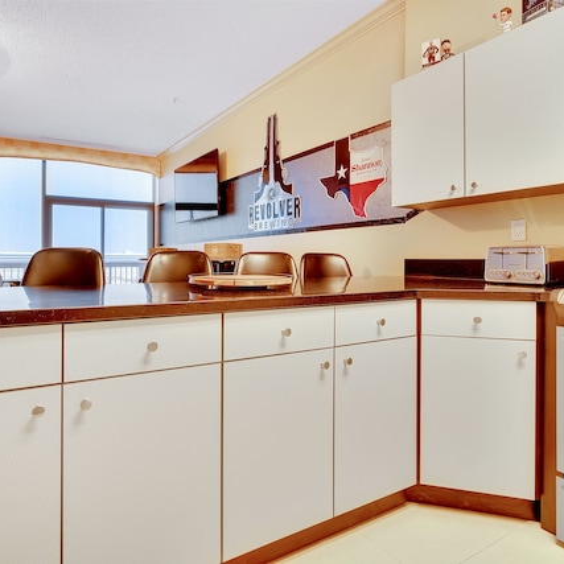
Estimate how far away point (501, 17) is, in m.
2.10
